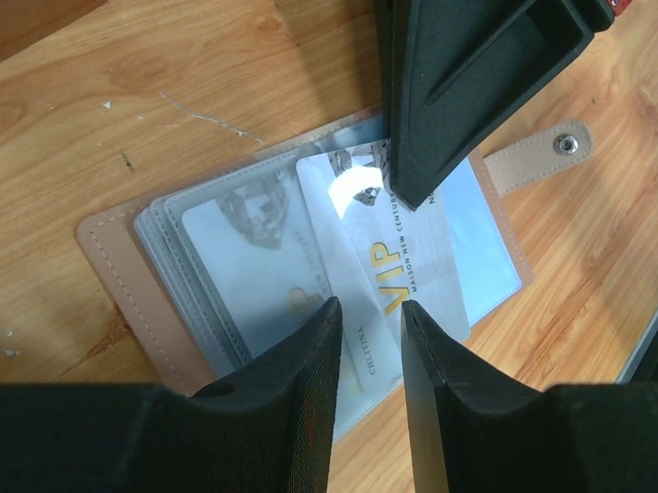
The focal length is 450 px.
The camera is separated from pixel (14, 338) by 124 mm.
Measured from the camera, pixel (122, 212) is 138 mm away.
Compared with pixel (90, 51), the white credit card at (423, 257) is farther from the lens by 36 mm.
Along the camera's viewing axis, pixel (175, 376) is 142 mm out.
